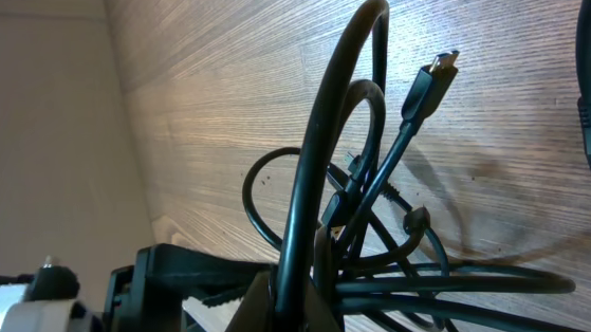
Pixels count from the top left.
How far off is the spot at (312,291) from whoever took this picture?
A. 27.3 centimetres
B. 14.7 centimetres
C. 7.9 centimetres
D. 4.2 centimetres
C
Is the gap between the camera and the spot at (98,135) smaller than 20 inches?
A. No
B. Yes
A
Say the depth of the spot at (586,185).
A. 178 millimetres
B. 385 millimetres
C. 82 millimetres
A
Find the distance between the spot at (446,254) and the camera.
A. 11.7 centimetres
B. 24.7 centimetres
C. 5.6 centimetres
B
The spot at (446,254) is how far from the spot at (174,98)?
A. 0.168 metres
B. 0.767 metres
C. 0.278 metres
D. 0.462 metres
D
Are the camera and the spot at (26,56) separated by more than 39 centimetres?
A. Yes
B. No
A
